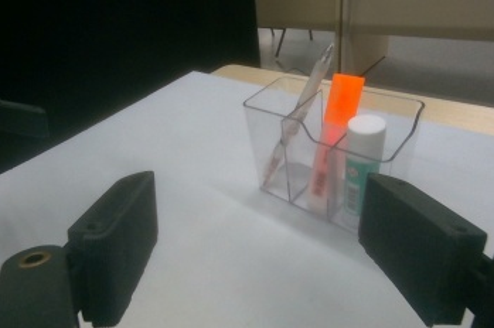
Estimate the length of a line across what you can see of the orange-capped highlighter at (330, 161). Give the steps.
Physical size ≈ 12.2 cm
Edges: (319, 214), (349, 75)
Size in pixels = √((349 − 319)² + (214 − 75)²) = 142 px
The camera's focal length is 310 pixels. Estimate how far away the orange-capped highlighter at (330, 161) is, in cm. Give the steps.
Distance from the camera = focal length × physical size ÷ size in pixels = 310 × 12.2 ÷ 142 = 26.6 cm
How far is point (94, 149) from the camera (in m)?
0.46
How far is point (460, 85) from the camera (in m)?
1.66
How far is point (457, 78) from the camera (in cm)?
172.3
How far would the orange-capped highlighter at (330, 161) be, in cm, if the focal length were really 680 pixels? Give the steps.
Distance from the camera = focal length × physical size ÷ size in pixels = 680 × 12.2 ÷ 142 = 58.4 cm
